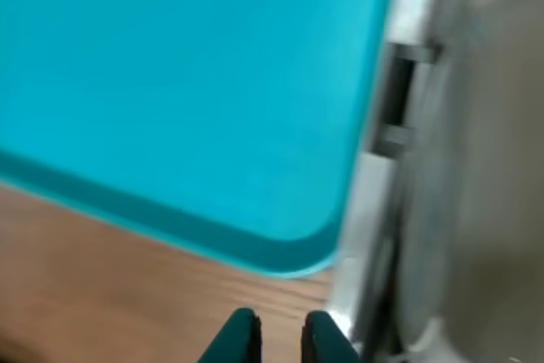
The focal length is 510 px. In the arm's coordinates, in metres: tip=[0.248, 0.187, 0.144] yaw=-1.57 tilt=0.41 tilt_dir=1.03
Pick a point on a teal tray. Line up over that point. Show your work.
Teal tray: pixel (145, 11)
Going straight down, the gripper lands at: (344, 236)
Error right in the picture: about -0.134 m
Error up in the picture: about 0.067 m
Picture right, in the arm's axes = (cos(yaw), sin(yaw)) = (cos(-1.57), sin(-1.57)) = (0.001, -1.000)
Picture up, in the arm's axes = (-sin(yaw), cos(yaw)) = (1.000, 0.001)
Move = error right * picture right + error up * picture up = -0.134 * (0.001, -1.000) + 0.067 * (1.000, 0.001) = (0.067, 0.134) m
New position = tip + move = (0.248, 0.187) + (0.067, 0.134) = (0.315, 0.321) m
Length of the move = sqrt(0.067^2 + 0.134^2) = 0.150 m
Lined up already (within 0.02 m)? 0.150 >= 0.02, so no
